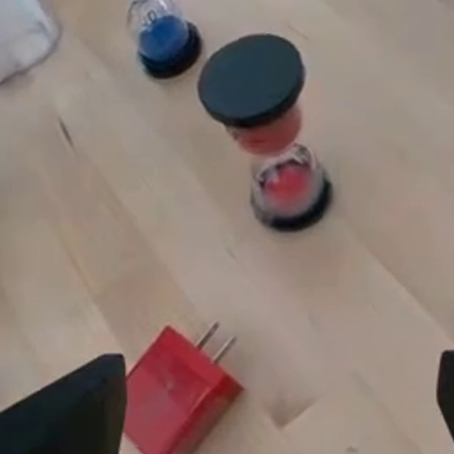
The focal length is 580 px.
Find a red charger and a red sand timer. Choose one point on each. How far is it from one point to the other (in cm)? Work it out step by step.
Red charger: at (186, 391), depth ≈ 27.9 cm
Red sand timer: at (251, 80), depth ≈ 24.4 cm
Gap across the image ≈ 14.2 cm
Depth gap = 27.9 − 24.4 = 3.5 cm
Straight-line distance = √(gap across the image² + depth gap²) = √(14.2² + 3.5²) = 14.6 cm
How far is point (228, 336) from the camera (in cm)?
31.2
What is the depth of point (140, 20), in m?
0.376
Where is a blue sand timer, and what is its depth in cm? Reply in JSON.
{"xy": [165, 36], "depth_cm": 38.2}
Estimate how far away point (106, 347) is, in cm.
33.2
